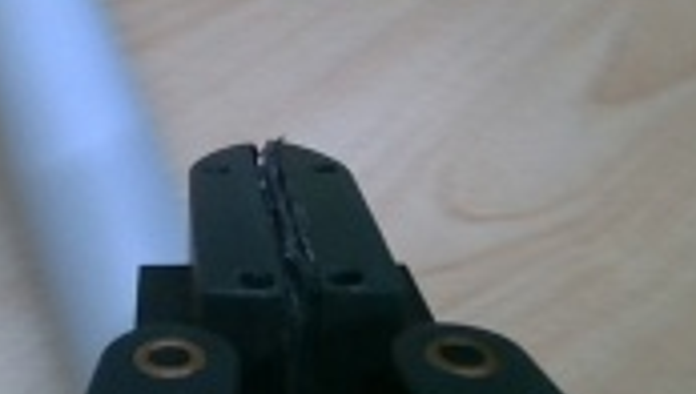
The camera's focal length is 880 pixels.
**Question:** Please tell me the depth of the toothbrush at pixel [50, 66] as seen from the camera.
**Answer:** 13.4 cm

**Question:** How far is the spot at [645, 363] from me, looking through this camera?
**Answer:** 16.6 cm

**Question:** need distance the toothbrush at pixel [50, 66] to the spot at [669, 190]
**Answer:** 11.9 cm

**Question:** Estimate how far from the lens the spot at [436, 126] is.
**Answer:** 17.2 cm

**Question:** Range to the spot at [227, 74]?
**Answer:** 16.3 cm

**Question:** distance camera the spot at [400, 239]
**Answer:** 16.1 cm

**Question:** How far apart, point to point, are the spot at [436, 126] and the spot at [476, 194]?
**Answer:** 1.5 cm

**Question:** In this picture, how far from the camera is the spot at [436, 170]?
**Answer:** 16.8 cm

